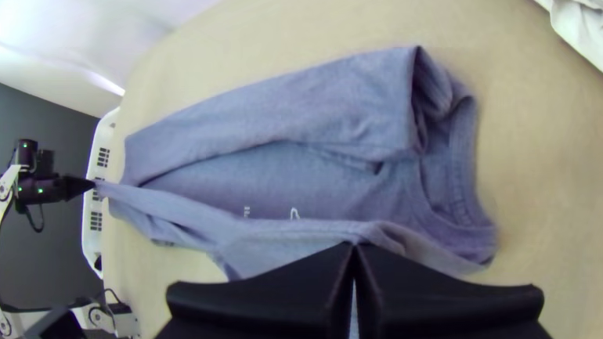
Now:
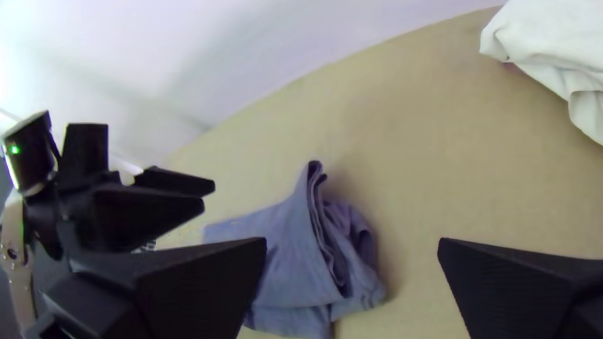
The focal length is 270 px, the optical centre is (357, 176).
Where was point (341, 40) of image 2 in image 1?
out of view
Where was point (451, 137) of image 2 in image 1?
[417, 24]
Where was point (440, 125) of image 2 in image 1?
[407, 13]
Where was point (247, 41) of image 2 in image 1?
out of view
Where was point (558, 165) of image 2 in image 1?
[534, 68]
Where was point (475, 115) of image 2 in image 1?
[447, 8]
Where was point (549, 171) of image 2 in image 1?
[523, 71]
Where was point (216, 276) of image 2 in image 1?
on the gripper
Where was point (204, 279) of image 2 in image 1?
on the gripper
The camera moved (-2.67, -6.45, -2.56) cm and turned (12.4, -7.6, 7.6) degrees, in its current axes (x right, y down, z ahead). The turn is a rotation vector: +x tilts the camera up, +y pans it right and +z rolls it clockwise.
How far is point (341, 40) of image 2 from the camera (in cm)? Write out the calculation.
Same point in image 1: out of view, so can't triangulate
Estimated depth: about 46.5 cm
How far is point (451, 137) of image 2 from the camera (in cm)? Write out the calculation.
Same point in image 1: (417, 24)
Lens distortion: too large to triangulate
Estimated depth: about 27.4 cm
